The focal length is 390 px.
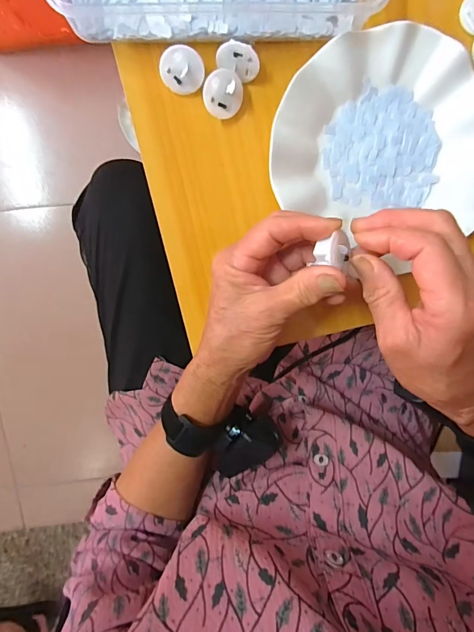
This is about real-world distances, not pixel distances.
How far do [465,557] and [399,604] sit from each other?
0.247ft

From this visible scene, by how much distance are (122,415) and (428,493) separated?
0.31 metres

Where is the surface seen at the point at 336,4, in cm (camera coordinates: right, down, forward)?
(7.8, -24.4, 30.8)

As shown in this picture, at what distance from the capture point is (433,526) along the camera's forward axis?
11.97 inches

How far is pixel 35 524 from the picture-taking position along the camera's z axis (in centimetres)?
93.8

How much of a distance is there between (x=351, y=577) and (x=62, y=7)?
1.377ft

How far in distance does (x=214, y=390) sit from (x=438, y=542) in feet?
0.66

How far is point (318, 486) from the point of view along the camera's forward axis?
1.046 ft

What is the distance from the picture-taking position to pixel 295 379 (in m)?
0.41

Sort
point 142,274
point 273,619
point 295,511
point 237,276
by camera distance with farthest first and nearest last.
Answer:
point 142,274
point 295,511
point 237,276
point 273,619

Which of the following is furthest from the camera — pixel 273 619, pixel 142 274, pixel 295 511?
pixel 142 274

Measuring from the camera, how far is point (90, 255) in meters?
0.48

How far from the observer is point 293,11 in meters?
0.30

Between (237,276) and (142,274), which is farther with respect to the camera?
(142,274)

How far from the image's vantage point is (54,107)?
2.765ft

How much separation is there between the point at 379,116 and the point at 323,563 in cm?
33.7

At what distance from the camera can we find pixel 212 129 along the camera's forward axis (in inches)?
12.53

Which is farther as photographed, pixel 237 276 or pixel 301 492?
pixel 301 492

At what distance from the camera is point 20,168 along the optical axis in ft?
2.80

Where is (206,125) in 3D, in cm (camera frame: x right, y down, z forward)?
(-2.4, -15.4, 31.8)

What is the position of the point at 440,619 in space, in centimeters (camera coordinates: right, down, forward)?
(11.4, 17.0, 22.1)

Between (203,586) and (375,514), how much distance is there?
0.14 metres

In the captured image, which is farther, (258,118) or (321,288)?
(258,118)
